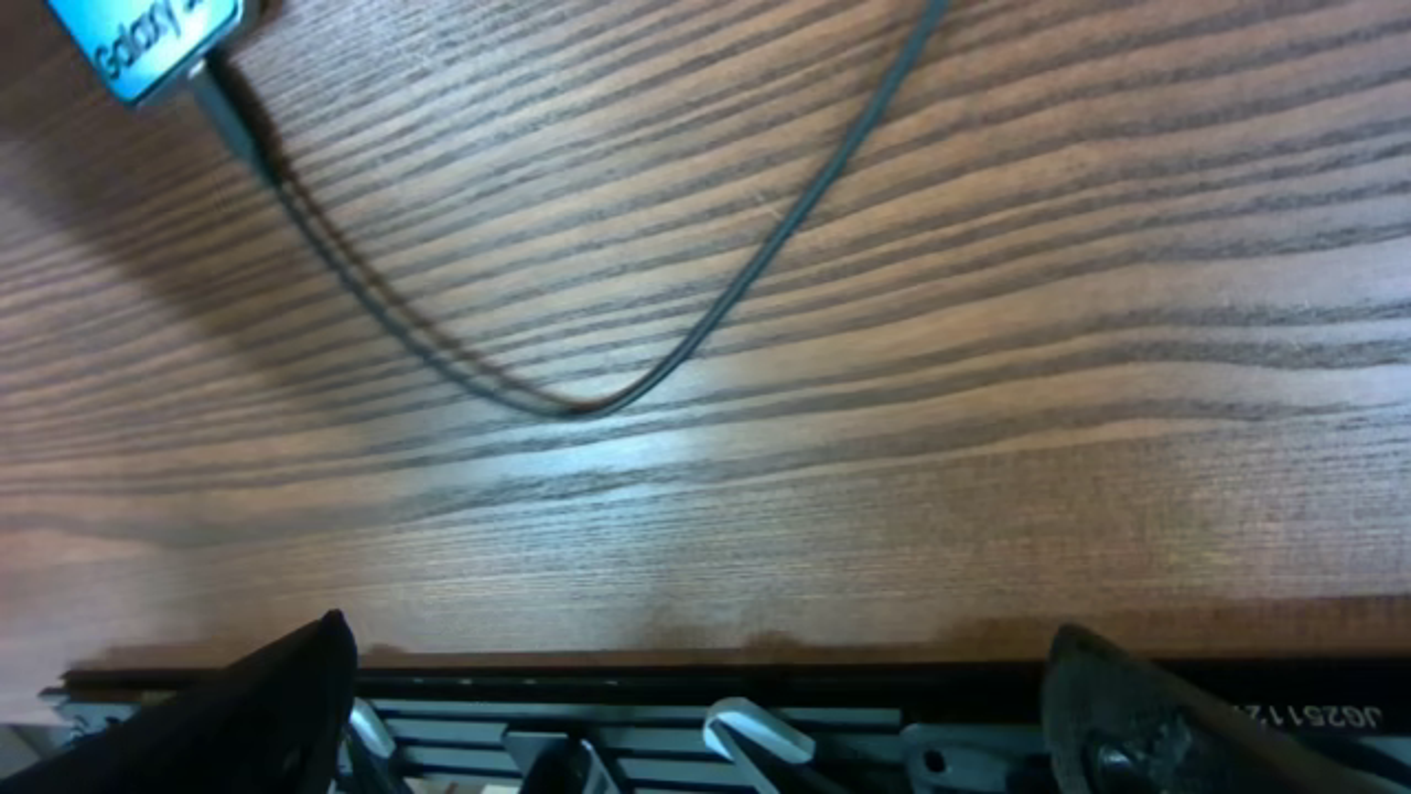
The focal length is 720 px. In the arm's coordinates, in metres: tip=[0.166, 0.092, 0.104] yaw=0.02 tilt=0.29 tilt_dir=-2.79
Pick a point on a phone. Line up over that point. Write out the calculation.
Phone: pixel (144, 40)
Where the gripper would land: (817, 317)
Offset right in the picture ≈ -0.195 m
Offset up in the picture ≈ 0.065 m
Picture right, in the arm's axes = (cos(yaw), sin(yaw)) = (cos(0.02), sin(0.02)) = (1.000, 0.020)
Picture up, in the arm's axes = (-sin(yaw), cos(yaw)) = (-0.020, 1.000)
Move = offset right × picture right + offset up × picture up = -0.195 × (1.000, 0.020) + 0.065 × (-0.020, 1.000) = (-0.196, 0.061) m
Target = tip + move = (0.166, 0.092) + (-0.196, 0.061) = (-0.030, 0.153) m
Length of the move = √((-0.196)² + 0.061²) = 0.205 m
Already lined up (within 0.02 m)? 0.205 ≥ 0.02, so no
